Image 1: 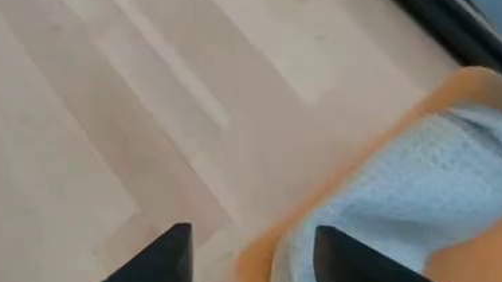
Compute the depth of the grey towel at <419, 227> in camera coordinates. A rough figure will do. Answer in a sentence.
Its depth is about 0.25 meters.
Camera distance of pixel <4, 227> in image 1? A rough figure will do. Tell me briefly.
Somewhere near 0.31 meters.
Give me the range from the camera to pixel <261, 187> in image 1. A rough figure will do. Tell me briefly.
Estimated at 0.31 meters.
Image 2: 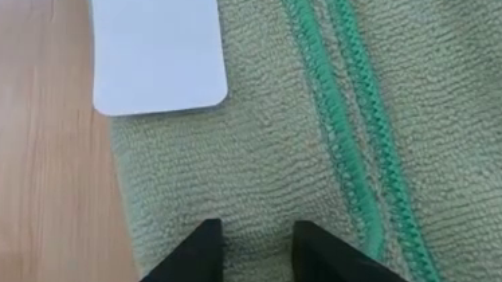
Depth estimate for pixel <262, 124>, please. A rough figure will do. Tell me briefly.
Looks like 0.12 meters.
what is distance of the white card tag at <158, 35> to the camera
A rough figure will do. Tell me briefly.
0.13 meters, roughly.
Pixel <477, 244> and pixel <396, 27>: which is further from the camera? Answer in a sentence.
The more distant is pixel <396, 27>.
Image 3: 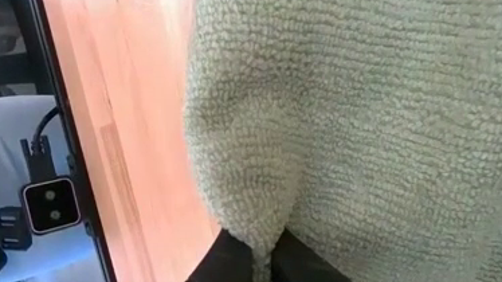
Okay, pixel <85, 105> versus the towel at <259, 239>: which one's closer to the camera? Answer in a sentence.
The towel at <259, 239> is the nearer one.
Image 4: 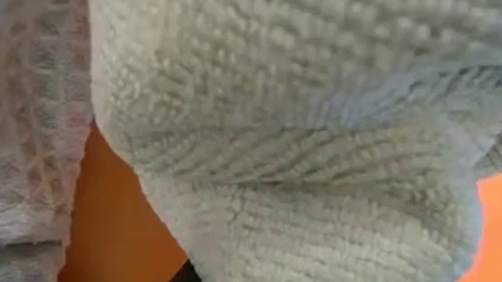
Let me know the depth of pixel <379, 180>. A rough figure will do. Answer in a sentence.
The camera is 0.07 meters from pixel <379, 180>.
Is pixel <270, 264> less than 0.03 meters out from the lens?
no
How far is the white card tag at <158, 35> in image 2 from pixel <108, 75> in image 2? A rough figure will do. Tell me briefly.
Close to 0.02 meters.
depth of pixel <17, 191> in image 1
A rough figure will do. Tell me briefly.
0.32 meters or so.
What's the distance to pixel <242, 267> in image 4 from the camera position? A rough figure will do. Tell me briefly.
0.07 meters, roughly.
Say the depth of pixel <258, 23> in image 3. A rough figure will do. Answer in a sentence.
The depth is 0.09 meters.
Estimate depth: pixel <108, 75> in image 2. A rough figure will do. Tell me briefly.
Close to 0.13 meters.
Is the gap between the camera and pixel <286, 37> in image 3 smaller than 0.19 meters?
yes
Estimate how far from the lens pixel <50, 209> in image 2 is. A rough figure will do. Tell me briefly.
Roughly 0.14 meters.
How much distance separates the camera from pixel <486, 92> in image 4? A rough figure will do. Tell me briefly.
Somewhere near 0.07 meters.
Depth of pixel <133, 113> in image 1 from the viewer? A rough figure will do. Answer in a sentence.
That's 0.33 meters.
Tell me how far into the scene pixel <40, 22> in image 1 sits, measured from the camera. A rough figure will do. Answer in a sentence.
It's about 0.35 meters away.
